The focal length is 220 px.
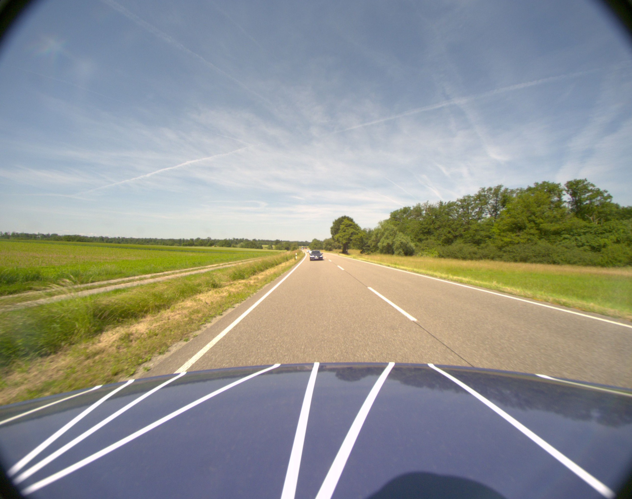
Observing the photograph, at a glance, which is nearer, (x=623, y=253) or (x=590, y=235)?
(x=623, y=253)

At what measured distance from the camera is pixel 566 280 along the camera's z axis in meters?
17.7

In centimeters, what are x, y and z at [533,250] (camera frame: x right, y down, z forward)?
(4246, -24, 4357)

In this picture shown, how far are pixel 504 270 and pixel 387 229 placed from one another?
4865 centimetres

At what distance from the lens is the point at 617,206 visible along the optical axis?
54708mm

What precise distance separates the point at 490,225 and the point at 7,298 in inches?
3164

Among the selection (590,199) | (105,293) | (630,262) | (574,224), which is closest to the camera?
(105,293)

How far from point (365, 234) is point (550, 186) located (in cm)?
4599

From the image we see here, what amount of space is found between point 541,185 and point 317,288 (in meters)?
73.7

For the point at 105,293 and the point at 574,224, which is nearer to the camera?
the point at 105,293

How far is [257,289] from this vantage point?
10.1m

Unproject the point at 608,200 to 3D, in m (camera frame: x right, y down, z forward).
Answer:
(67.91, -11.94, 51.72)

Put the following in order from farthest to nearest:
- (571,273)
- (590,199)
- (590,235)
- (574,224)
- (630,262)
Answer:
(590,199), (574,224), (590,235), (630,262), (571,273)

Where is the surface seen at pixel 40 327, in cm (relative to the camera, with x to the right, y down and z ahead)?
(-472, 129, 378)

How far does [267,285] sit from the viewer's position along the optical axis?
10805 mm

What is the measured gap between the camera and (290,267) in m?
20.8

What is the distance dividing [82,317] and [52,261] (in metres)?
30.6

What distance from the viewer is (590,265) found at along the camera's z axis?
37042 mm

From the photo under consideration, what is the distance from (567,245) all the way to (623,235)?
21.9ft

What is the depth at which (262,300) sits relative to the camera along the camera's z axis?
7531 millimetres

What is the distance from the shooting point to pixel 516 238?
48871mm

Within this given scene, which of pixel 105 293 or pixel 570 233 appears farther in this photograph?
pixel 570 233

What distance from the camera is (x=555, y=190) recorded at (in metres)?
53.7
